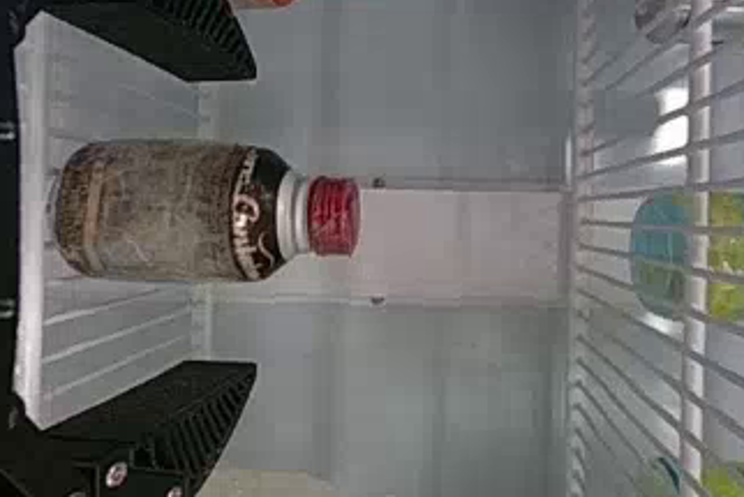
End to end, the bottle at column 179, row 211 spans about 13.2 cm.
The width of the bottle at column 179, row 211 is 6.2 cm.
